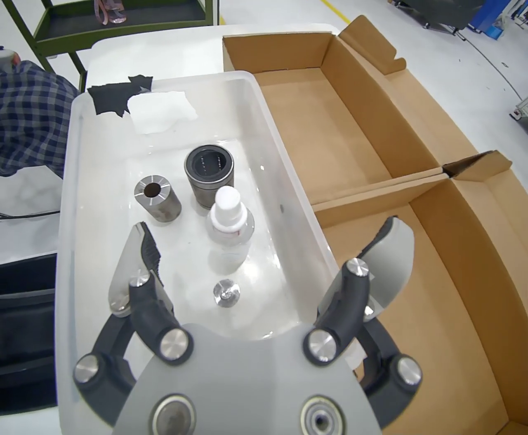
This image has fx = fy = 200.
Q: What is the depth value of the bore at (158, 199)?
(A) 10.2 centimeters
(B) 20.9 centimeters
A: (B)
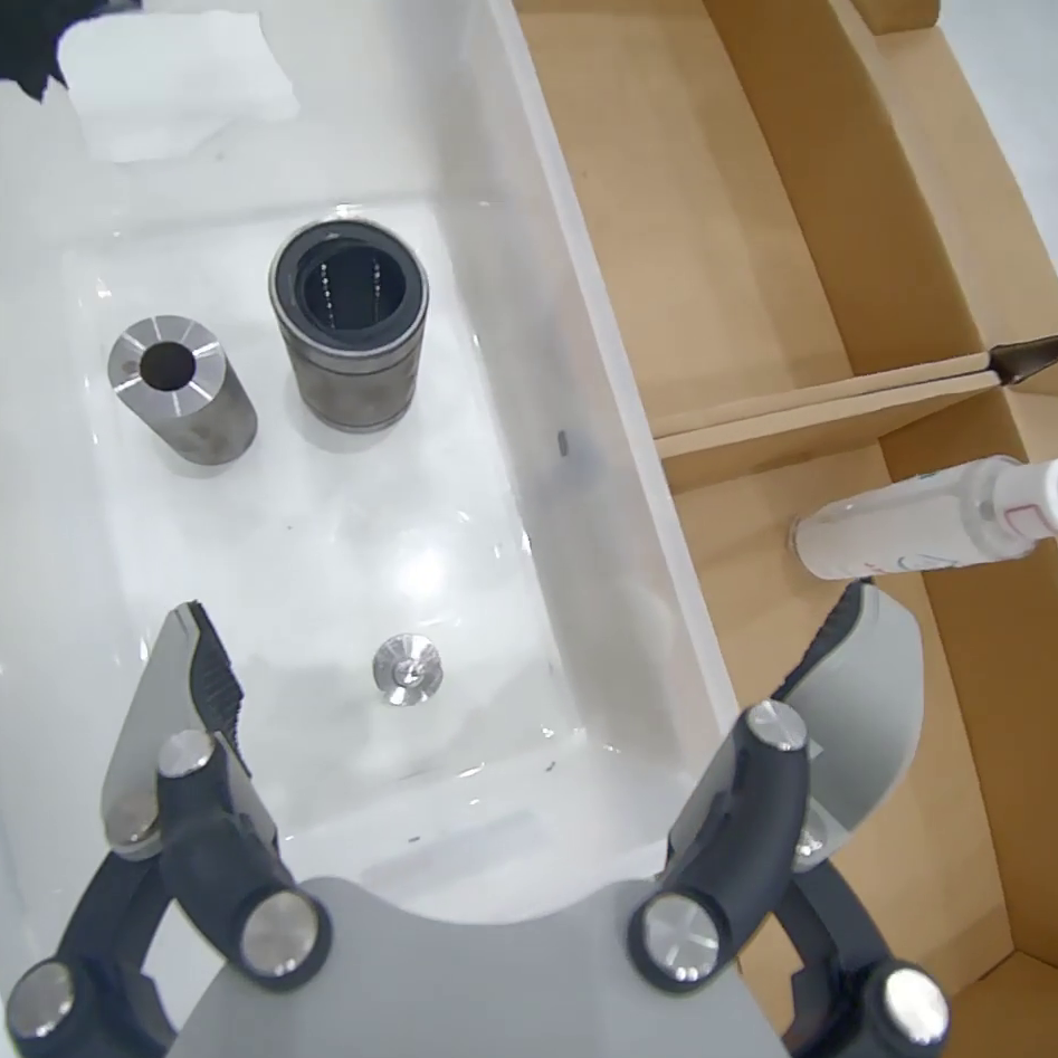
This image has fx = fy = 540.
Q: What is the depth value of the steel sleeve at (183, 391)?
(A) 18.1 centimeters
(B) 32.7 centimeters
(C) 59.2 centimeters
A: (A)
